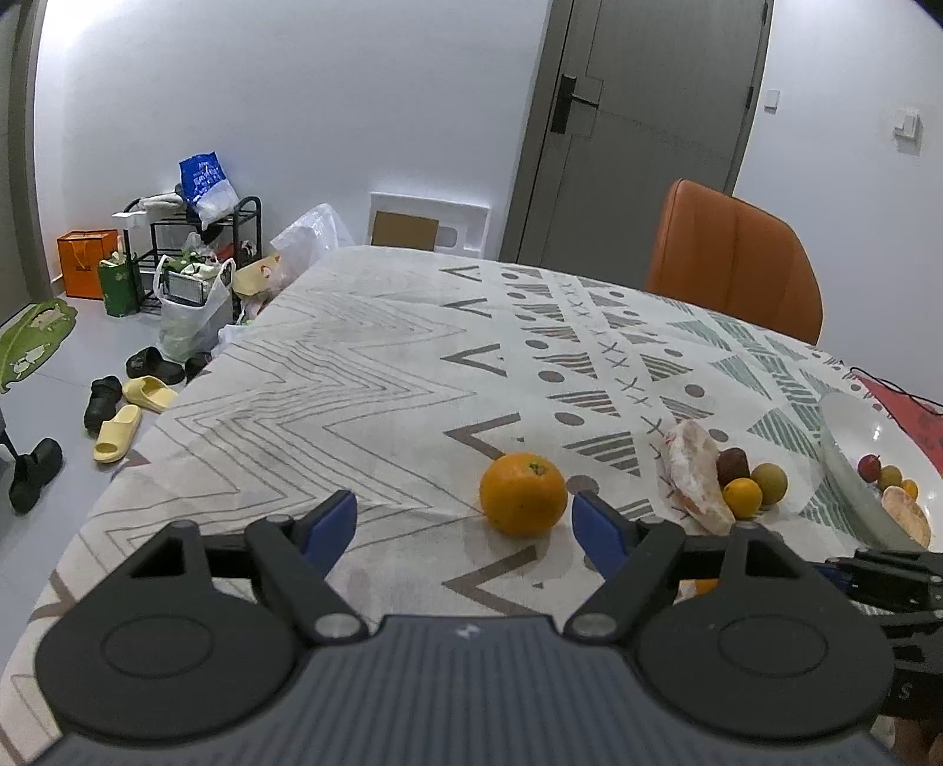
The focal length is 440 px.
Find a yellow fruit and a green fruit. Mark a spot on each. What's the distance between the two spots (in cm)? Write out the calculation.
Yellow fruit: pixel (522, 490), depth: about 18.2 cm
Green fruit: pixel (767, 474), depth: about 22.9 cm
Gap across the image: about 16.9 cm
Depth gap = 22.9 - 18.2 = 4.7 cm
Total distance = sqrt(gap across the image^2 + depth gap^2) = sqrt(16.9^2 + 4.7^2) = 17.5 cm
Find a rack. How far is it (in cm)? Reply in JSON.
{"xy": [139, 264], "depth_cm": 157.6}
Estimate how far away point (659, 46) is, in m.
1.15
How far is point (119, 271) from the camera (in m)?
1.45
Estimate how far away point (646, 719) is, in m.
0.04
